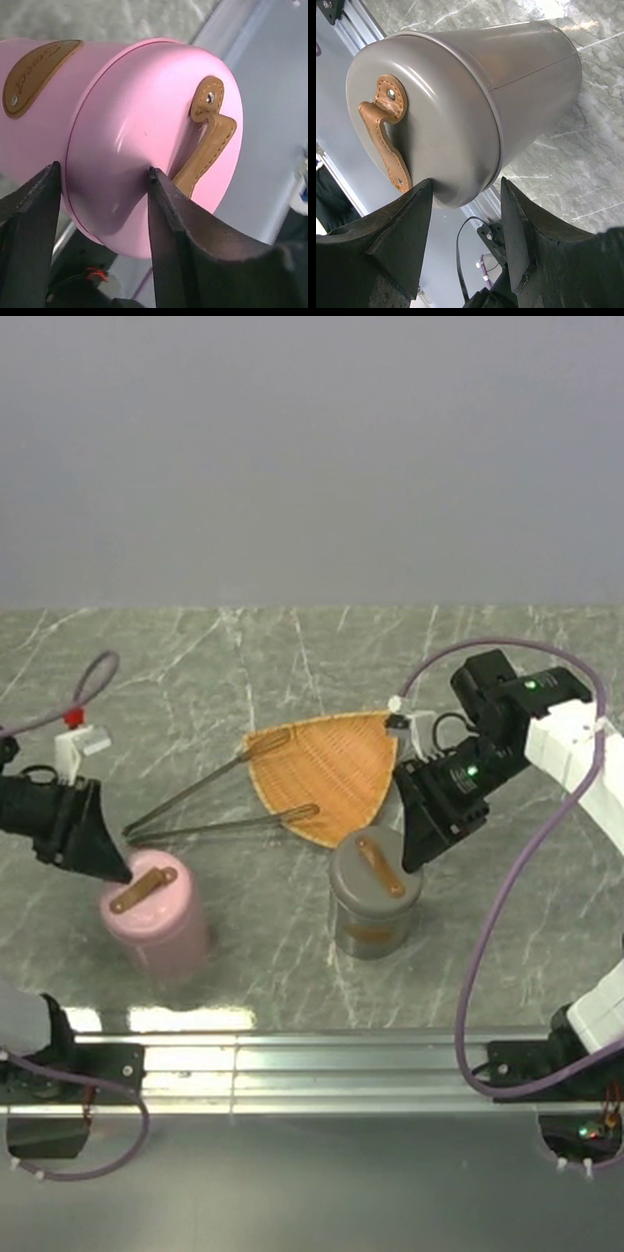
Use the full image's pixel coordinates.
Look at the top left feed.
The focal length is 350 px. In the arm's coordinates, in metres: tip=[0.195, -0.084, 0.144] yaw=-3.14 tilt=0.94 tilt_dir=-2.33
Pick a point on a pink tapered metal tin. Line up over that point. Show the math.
Pink tapered metal tin: at (127, 118)
Where the gripper would land: (103, 174)
Gap right in the image ≈ -0.001 m
Gap up in the image ≈ 0.027 m
Image right, in the arm's axes = (cos(yaw), sin(yaw)) = (cos(-3.14), sin(-3.14)) = (-1.000, -0.002)
Image up, in the arm's axes = (-sin(yaw), cos(yaw)) = (0.002, -1.000)
Move = gap right · image right + gap up · image up = -0.001 · (-1.000, -0.002) + 0.027 · (0.002, -1.000) = (0.001, -0.027) m
Target = tip + move = (0.195, -0.084) + (0.001, -0.027) = (0.196, -0.111) m
Distance to move = √(0.001² + (-0.027)²) = 0.027 m
Already lined up (within 0.02 m)? 0.027 ≥ 0.02, so no
